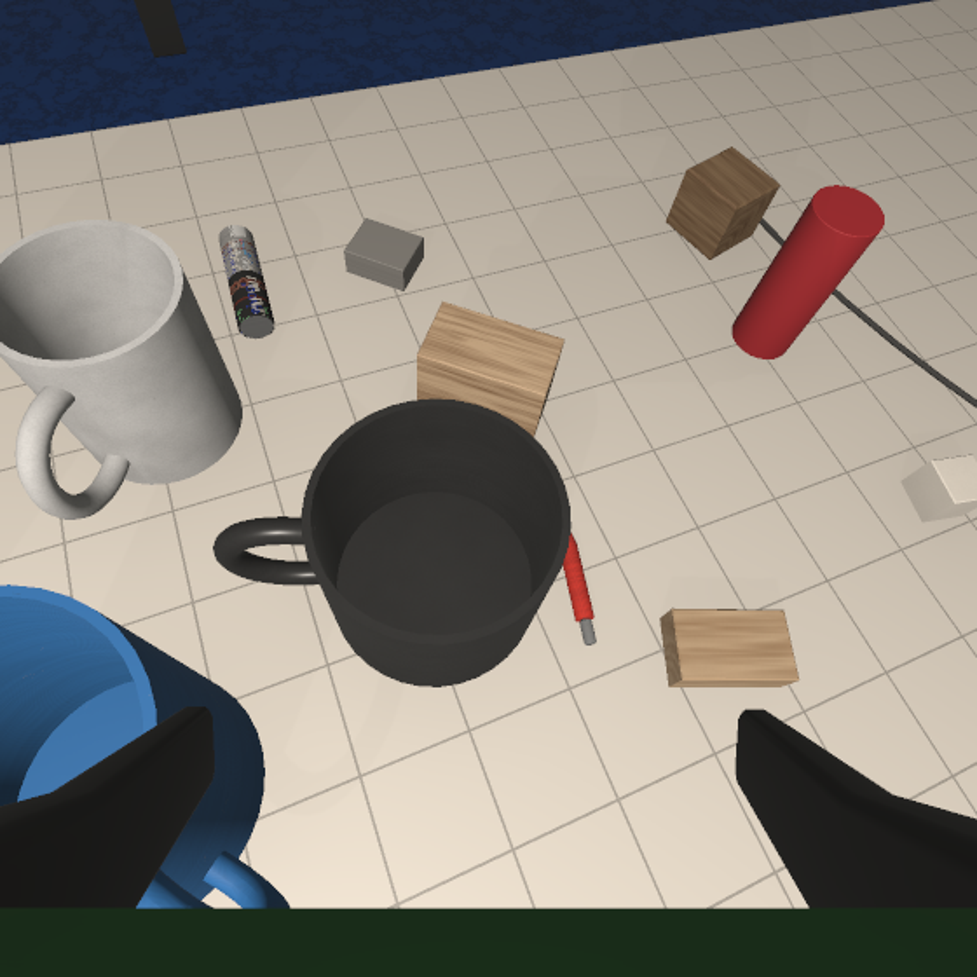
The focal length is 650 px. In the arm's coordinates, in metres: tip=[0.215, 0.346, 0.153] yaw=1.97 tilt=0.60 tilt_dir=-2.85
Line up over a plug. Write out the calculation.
Plug: at (580, 592)
Spot straight below the gripper: (449, 780)
Offset right in the picture: about 0.055 m
Offset up in the picture: about 0.076 m
Picture right, in the arm's axes = (cos(yaw), sin(yaw)) = (cos(1.97), sin(1.97)) = (-0.389, 0.921)
Picture up, in the arm's axes = (-sin(yaw), cos(yaw)) = (-0.921, -0.389)
Move = offset right * picture right + offset up * picture up = 0.055 * (-0.389, 0.921) + 0.076 * (-0.921, -0.389) = (-0.091, 0.021) m
Target = tip + move = (0.215, 0.346) + (-0.091, 0.021) = (0.124, 0.367) m
Distance to move = sqrt((-0.091)^2 + 0.021^2) = 0.093 m
Lined up before moving (within 0.02 m)? 0.093 >= 0.02, so no
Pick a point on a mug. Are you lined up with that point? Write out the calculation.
Mug: at (423, 538)
Spot straight below the gripper: (449, 780)
Offset right in the picture: about -0.015 m
Offset up in the picture: about 0.100 m
Picture right, in the arm's axes = (cos(yaw), sin(yaw)) = (cos(1.97), sin(1.97)) = (-0.389, 0.921)
Picture up, in the arm's axes = (-sin(yaw), cos(yaw)) = (-0.921, -0.389)
Move = offset right * picture right + offset up * picture up = -0.015 * (-0.389, 0.921) + 0.100 * (-0.921, -0.389) = (-0.086, -0.053) m
Target = tip + move = (0.215, 0.346) + (-0.086, -0.053) = (0.129, 0.293) m
Distance to move = sqrt((-0.086)^2 + (-0.053)^2) = 0.101 m
Lined up (within 0.02 m)? 0.101 >= 0.02, so no
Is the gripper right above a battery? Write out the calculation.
Battery: at (246, 283)
Spot straight below the gripper: (449, 780)
Offset right in the picture: about -0.111 m
Offset up in the picture: about 0.233 m
Picture right, in the arm's axes = (cos(yaw), sin(yaw)) = (cos(1.97), sin(1.97)) = (-0.389, 0.921)
Picture up, in the arm's axes = (-sin(yaw), cos(yaw)) = (-0.921, -0.389)
Move = offset right * picture right + offset up * picture up = -0.111 * (-0.389, 0.921) + 0.233 * (-0.921, -0.389) = (-0.171, -0.193) m
Target = tip + move = (0.215, 0.346) + (-0.171, -0.193) = (0.044, 0.153) m
Distance to move = sqrt((-0.171)^2 + (-0.193)^2) = 0.258 m
Lined up (within 0.02 m)? 0.258 >= 0.02, so no
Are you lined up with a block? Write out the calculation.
Block: at (728, 648)
Spot straight below the gripper: (449, 780)
Offset right in the picture: about 0.114 m
Offset up in the picture: about 0.049 m
Picture right, in the arm's axes = (cos(yaw), sin(yaw)) = (cos(1.97), sin(1.97)) = (-0.389, 0.921)
Picture up, in the arm's axes = (-sin(yaw), cos(yaw)) = (-0.921, -0.389)
Move = offset right * picture right + offset up * picture up = 0.114 * (-0.389, 0.921) + 0.049 * (-0.921, -0.389) = (-0.089, 0.086) m
Target = tip + move = (0.215, 0.346) + (-0.089, 0.086) = (0.126, 0.432) m
Distance to move = sqrt((-0.089)^2 + 0.086^2) = 0.124 m
Lined up (within 0.02 m)? 0.124 >= 0.02, so no
